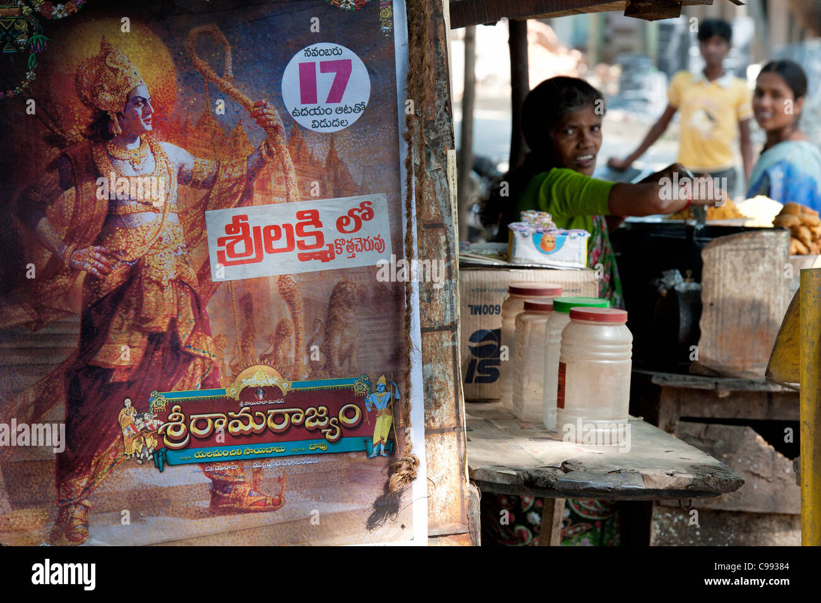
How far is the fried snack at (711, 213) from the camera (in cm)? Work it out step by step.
Edges: (667, 218), (741, 213)
Actual size ≈ 32.6 cm
Size in the image = √((741 − 667)² + (218 − 213)²) = 74 px
Focal length ≈ 750 px
Depth = focal length × actual size ÷ size in the image = 750 × 32.6 ÷ 74 = 330.4 cm
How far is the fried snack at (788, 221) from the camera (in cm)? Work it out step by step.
Edges: (772, 222), (803, 224)
Actual size ≈ 12.7 cm
Size in the image = √((803 − 772)² + (224 − 222)²) = 31 px
Depth = focal length × actual size ÷ size in the image = 750 × 12.7 ÷ 31 = 307.3 cm
